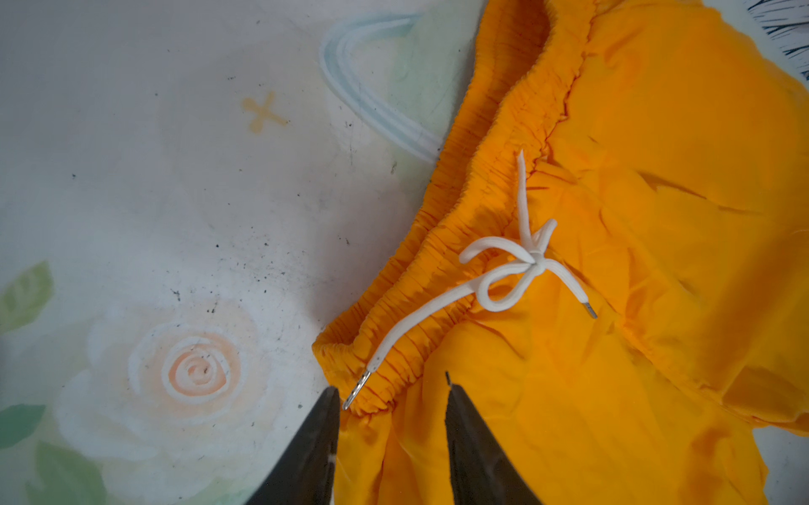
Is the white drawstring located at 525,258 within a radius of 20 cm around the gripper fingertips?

yes

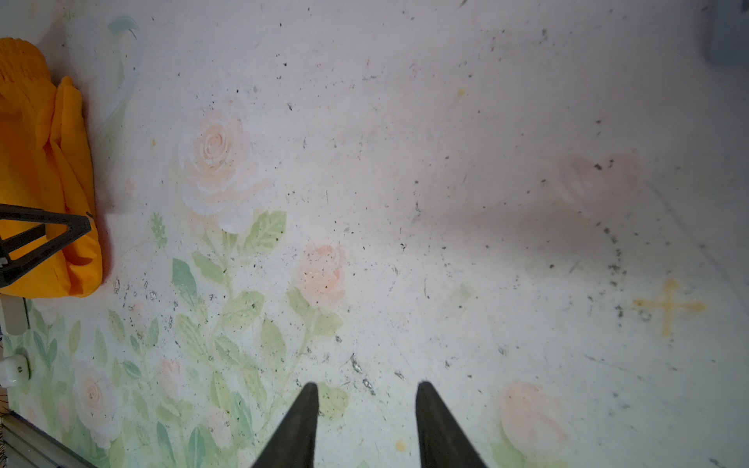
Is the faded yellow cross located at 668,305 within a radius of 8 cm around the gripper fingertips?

no

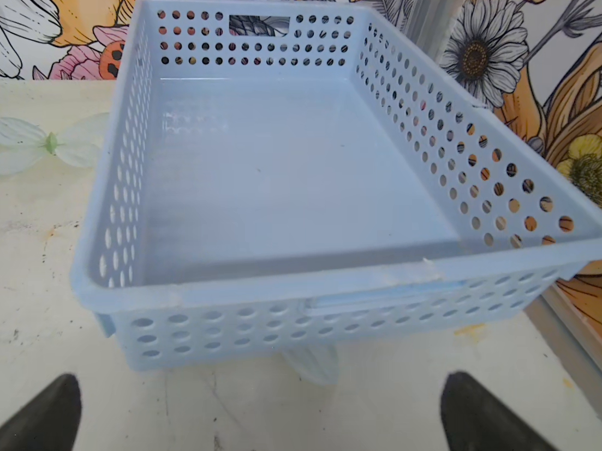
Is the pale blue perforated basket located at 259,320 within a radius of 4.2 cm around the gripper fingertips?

no

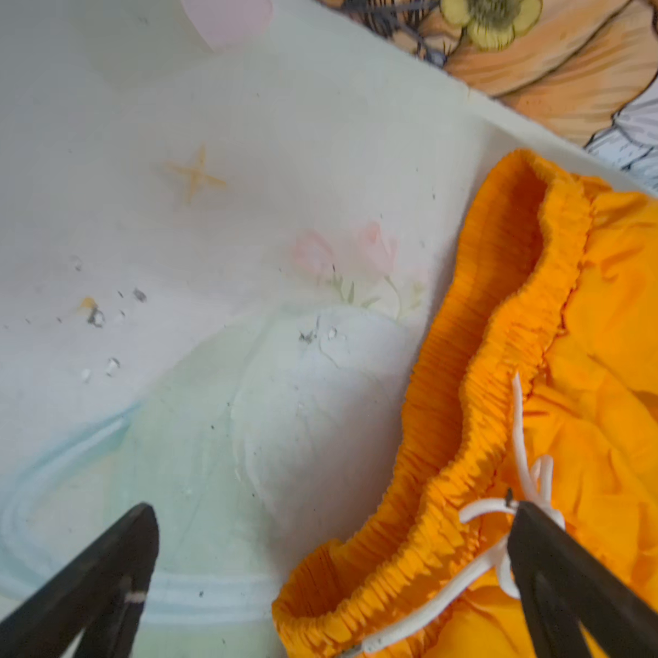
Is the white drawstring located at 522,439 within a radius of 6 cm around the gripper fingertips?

no

